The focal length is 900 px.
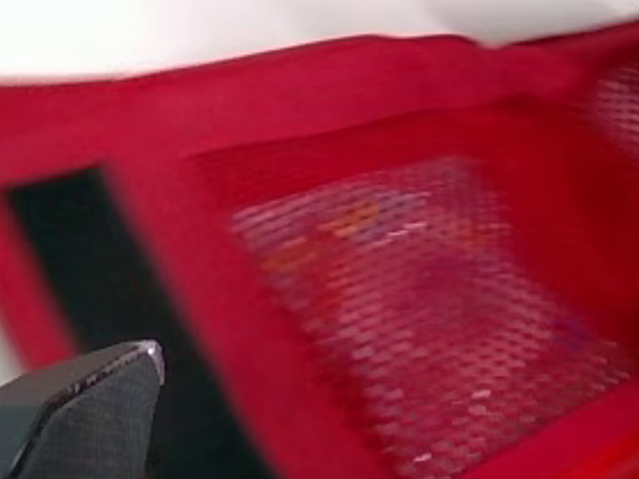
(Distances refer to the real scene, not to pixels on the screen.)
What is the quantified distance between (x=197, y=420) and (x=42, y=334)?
0.104 ft

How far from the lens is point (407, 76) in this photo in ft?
0.814

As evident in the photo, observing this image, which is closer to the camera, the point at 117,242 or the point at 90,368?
the point at 90,368

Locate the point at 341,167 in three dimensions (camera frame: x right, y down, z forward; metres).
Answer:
(0.006, -0.017, 0.214)

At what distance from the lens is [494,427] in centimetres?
18.0

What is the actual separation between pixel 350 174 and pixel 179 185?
0.042 meters

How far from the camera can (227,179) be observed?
0.651ft

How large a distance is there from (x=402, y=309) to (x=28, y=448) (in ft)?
0.416

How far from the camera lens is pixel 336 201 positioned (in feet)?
0.674

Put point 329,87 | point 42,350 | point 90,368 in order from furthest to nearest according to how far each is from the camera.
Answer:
point 329,87, point 42,350, point 90,368

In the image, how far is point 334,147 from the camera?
0.715 ft

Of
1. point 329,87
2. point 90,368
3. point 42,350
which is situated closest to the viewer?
point 90,368

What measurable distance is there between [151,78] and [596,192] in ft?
0.401

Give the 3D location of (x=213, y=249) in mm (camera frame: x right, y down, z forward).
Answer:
(-21, 2, 185)

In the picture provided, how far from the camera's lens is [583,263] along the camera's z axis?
22.3 cm

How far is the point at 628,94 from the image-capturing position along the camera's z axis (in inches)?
10.78

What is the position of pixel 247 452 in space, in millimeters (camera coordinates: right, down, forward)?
(-12, 38, 158)

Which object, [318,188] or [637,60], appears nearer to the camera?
[318,188]

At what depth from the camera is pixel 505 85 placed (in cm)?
26.3

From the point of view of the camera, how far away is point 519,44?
0.930 ft

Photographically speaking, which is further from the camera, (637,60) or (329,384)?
(637,60)

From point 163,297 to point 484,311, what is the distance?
0.236 ft

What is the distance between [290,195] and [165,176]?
28 mm
